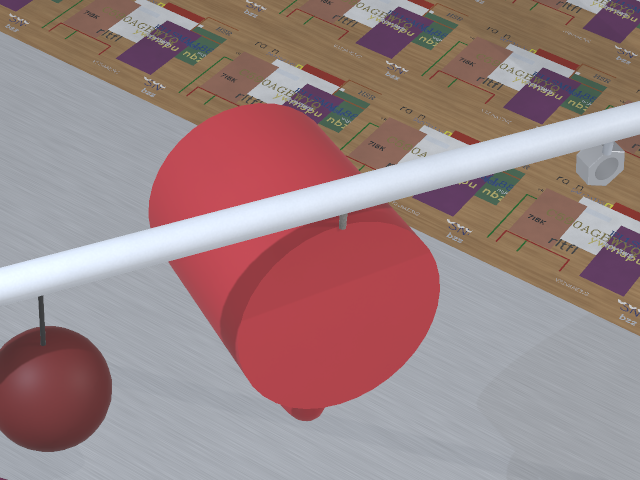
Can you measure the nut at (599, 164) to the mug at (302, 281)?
130 mm

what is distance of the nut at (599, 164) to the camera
664 mm

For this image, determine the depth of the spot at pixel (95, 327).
1003 mm

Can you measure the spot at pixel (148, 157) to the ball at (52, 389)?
557 mm

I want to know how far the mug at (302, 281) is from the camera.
615 mm

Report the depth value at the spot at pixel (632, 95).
2531 mm

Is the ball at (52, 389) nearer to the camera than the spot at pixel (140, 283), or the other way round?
The ball at (52, 389)

